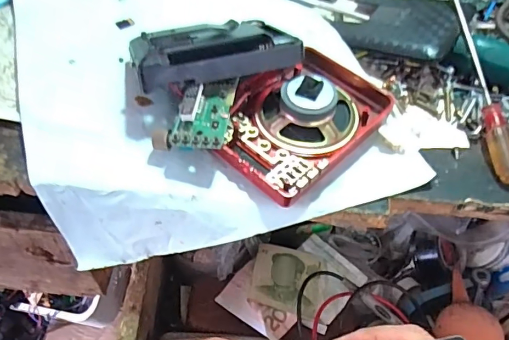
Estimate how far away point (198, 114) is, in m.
0.279
